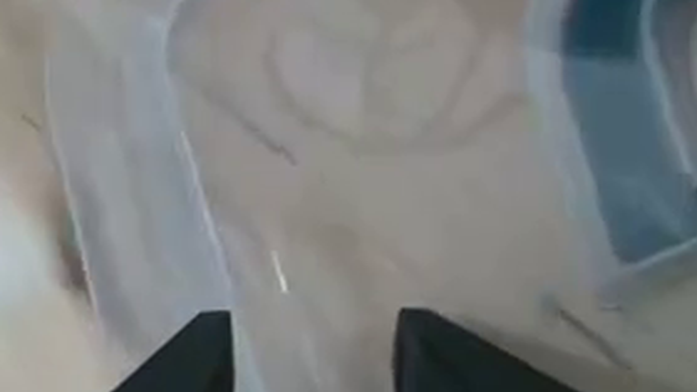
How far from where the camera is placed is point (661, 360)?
3.94 inches

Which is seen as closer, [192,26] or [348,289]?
[348,289]

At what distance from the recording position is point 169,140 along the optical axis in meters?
0.145

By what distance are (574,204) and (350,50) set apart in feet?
0.139

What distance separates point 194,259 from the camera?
13.7 centimetres

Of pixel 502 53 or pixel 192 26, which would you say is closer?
pixel 502 53

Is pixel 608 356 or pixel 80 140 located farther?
pixel 80 140

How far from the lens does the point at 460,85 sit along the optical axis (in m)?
0.119

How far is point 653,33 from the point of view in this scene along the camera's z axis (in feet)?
0.349

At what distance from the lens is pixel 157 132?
0.147 meters

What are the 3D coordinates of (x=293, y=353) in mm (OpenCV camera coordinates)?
(-9, 24, 125)

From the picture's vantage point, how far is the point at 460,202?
116 millimetres

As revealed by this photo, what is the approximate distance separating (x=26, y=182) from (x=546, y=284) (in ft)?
0.360

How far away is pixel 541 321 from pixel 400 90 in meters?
0.039

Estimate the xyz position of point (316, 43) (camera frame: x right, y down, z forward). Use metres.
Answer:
(-0.006, -0.025, 0.132)

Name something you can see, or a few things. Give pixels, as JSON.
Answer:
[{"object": "clear plastic lid", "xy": [189, 246]}]

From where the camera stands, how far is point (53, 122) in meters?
0.162

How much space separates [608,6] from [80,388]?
0.360 feet
